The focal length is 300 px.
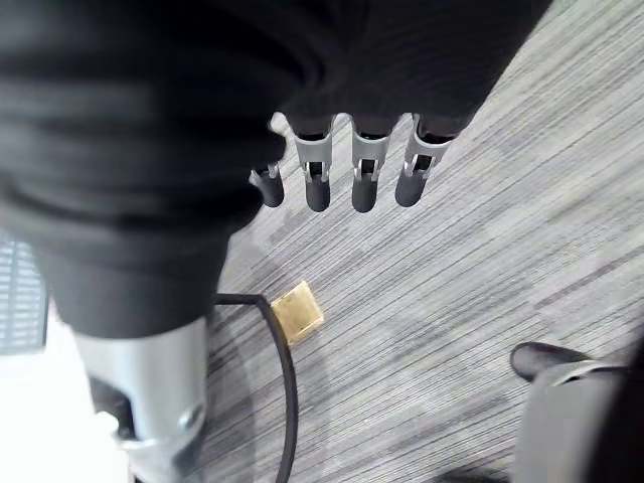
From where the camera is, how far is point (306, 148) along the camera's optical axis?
14.1 centimetres

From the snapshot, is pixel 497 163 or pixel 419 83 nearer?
pixel 419 83

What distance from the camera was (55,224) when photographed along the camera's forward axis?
0.062 m

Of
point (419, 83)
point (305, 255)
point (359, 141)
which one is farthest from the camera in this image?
point (305, 255)

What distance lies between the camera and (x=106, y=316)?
78 millimetres

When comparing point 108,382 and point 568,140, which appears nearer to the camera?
point 108,382

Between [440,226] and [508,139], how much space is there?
19.5cm

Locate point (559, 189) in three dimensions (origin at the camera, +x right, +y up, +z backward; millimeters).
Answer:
(414, 107, -508)

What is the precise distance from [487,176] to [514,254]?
0.487 ft

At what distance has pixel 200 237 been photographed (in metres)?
0.065

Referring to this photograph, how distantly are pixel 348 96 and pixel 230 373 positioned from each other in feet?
2.591

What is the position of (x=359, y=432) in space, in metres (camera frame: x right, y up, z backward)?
(0.092, -0.360, -0.610)

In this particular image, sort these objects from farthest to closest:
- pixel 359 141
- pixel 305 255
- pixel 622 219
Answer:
pixel 305 255
pixel 622 219
pixel 359 141

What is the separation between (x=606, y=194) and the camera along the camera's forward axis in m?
0.487

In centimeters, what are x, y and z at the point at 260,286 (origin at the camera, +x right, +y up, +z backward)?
(-13.3, -8.2, -75.2)

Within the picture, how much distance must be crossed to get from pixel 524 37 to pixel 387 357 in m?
0.609

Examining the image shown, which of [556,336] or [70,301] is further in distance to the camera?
[556,336]

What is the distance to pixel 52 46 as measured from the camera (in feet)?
0.126

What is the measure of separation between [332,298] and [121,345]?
599 millimetres

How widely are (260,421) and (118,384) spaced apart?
0.710 metres

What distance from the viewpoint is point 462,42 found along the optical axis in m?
0.060

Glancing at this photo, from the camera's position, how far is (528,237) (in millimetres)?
524

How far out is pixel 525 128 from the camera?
0.546 meters
